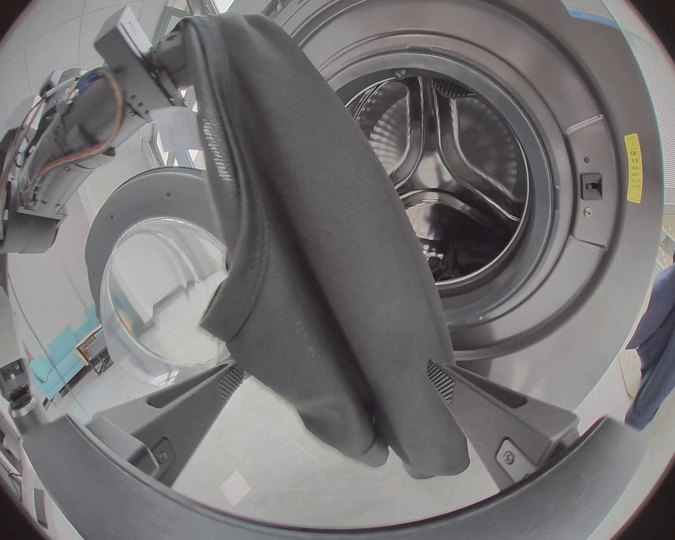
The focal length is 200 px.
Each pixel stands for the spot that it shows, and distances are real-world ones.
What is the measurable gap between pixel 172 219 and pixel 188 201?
0.132 ft

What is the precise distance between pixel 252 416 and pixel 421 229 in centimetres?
77.9

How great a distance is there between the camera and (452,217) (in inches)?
16.64

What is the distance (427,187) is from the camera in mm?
410

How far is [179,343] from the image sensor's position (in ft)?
0.983

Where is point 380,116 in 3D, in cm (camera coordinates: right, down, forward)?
(10.6, -36.5, 38.3)

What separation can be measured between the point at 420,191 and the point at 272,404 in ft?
2.505

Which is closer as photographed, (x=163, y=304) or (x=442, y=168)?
(x=163, y=304)

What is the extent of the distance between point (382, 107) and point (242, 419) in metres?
0.996

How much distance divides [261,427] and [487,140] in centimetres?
93.9

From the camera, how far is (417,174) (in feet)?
1.320

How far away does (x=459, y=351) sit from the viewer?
24.5cm

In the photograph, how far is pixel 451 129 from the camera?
1.019 ft

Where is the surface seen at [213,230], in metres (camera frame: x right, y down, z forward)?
(-0.196, -0.062, 0.272)

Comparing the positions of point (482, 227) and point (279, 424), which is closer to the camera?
point (482, 227)

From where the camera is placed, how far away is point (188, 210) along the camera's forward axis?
25.1 cm

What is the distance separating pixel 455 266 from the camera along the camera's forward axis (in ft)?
1.175

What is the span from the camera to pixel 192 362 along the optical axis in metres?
0.309

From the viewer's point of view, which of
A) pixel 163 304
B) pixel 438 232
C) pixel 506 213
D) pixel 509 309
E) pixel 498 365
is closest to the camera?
pixel 509 309

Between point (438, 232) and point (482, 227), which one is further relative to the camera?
point (438, 232)

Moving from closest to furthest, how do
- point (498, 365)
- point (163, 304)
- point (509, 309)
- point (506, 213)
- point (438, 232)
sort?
point (509, 309) < point (498, 365) < point (163, 304) < point (506, 213) < point (438, 232)

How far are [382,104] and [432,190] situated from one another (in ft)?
0.773

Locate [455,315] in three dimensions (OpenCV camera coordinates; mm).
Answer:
(148, 58, 222)
